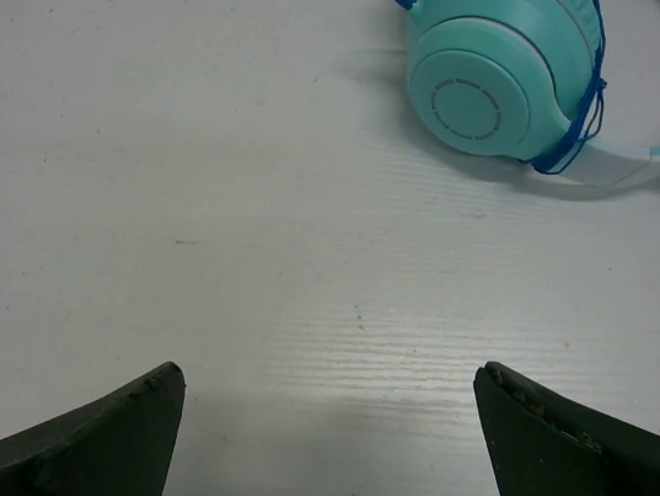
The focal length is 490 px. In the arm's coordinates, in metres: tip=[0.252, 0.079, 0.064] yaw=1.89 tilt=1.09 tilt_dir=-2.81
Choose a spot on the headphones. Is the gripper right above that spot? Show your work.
Headphones: at (505, 80)
Going straight down, the gripper lands at: (335, 390)
Gap right in the picture ≈ 0.074 m
Gap up in the picture ≈ 0.122 m
Picture right, in the arm's axes = (cos(yaw), sin(yaw)) = (cos(1.89), sin(1.89)) = (-0.314, 0.949)
Picture up, in the arm's axes = (-sin(yaw), cos(yaw)) = (-0.949, -0.314)
Move = gap right · picture right + gap up · picture up = 0.074 · (-0.314, 0.949) + 0.122 · (-0.949, -0.314) = (-0.139, 0.032) m
Target = tip + move = (0.252, 0.079) + (-0.139, 0.032) = (0.113, 0.111) m
Length of the move = √((-0.139)² + 0.032²) = 0.143 m
Lined up (within 0.02 m)? 0.143 ≥ 0.02, so no
